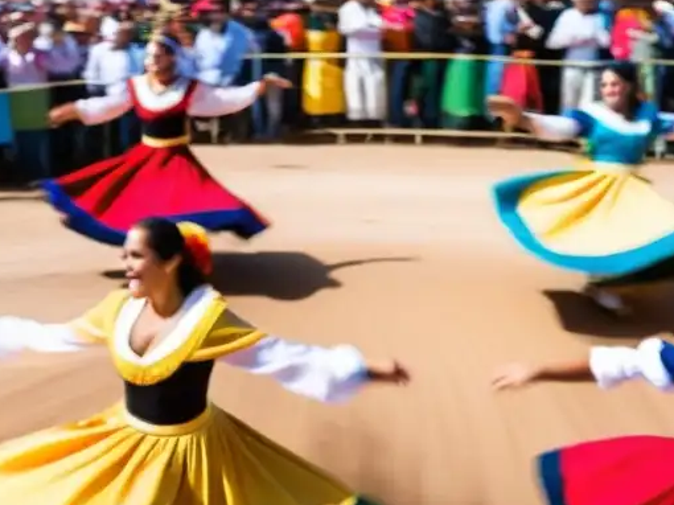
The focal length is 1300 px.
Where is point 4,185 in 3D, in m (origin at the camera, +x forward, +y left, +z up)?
(13.74, 3.50, 0.70)

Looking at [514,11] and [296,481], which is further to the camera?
[514,11]

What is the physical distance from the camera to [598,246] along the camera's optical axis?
7886 millimetres

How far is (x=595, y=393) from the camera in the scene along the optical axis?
707 centimetres

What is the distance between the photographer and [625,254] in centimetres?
775

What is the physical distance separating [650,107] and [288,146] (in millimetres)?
7833

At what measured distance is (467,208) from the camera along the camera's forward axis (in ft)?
38.8

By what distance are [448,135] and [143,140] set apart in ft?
23.7

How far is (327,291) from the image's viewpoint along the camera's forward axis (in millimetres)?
8897

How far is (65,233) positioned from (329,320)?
3.73 meters

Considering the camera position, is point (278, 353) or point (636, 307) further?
point (636, 307)

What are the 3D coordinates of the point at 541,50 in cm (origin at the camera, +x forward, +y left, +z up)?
(1531, -237, 233)

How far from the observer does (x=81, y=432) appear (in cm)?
435

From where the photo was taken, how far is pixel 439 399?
6886 millimetres

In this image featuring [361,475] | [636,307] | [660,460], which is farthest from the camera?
[636,307]

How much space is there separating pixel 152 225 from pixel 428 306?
14.4ft

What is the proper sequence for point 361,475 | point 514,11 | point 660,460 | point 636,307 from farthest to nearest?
1. point 514,11
2. point 636,307
3. point 361,475
4. point 660,460

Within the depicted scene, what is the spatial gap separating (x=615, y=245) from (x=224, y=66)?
26.2ft

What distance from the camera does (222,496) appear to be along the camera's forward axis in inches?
168

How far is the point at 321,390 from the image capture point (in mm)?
4363

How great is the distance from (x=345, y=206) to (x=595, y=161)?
392 centimetres

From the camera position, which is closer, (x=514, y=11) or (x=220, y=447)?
(x=220, y=447)

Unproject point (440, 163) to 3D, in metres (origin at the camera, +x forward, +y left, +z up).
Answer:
(14.45, -1.15, 0.98)
